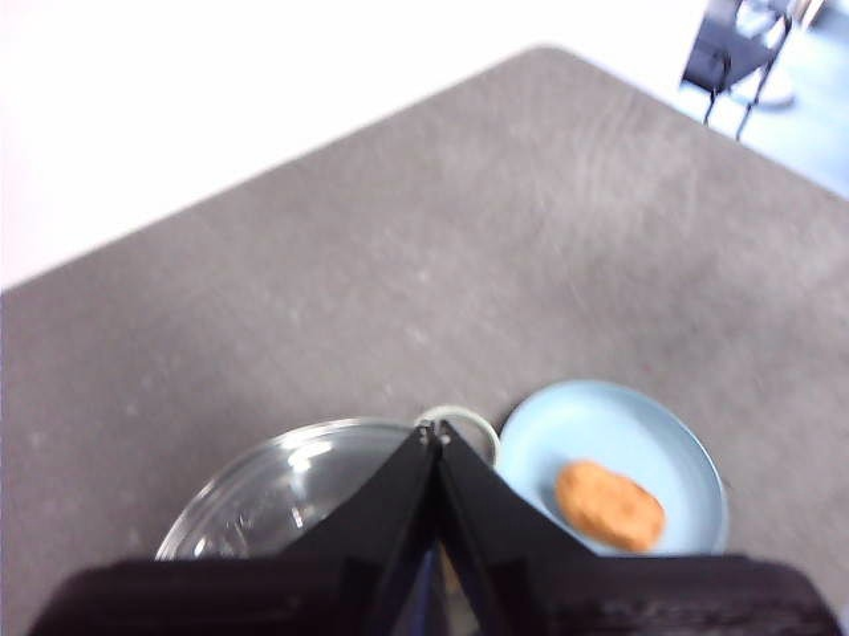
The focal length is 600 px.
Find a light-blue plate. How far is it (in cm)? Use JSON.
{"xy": [663, 439], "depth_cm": 58.1}
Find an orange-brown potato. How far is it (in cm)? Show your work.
Location: (609, 504)
Edge pixels: (592, 539), (624, 475)
Size in pixels = √((624 - 592)² + (539 - 475)²) = 72 px
True size ≈ 6.0 cm
Depth = focal length · true size / size in pixels = 600 · 6.0 / 72 = 50.0 cm
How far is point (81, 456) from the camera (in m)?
0.553
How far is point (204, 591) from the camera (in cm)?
5.3
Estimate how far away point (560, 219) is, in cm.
78.8
